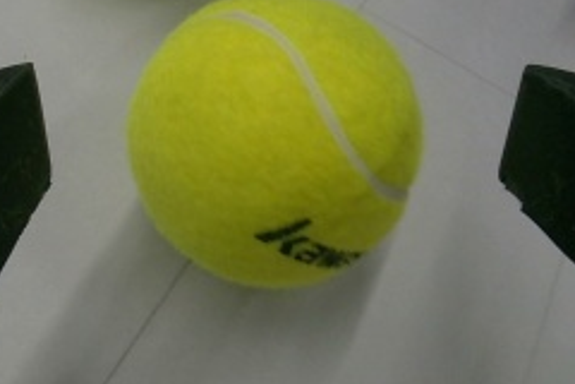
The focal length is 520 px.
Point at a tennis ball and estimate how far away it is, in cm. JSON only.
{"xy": [274, 118], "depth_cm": 9.1}
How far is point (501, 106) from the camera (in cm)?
17.7
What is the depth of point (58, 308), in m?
0.128
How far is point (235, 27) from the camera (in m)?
0.098
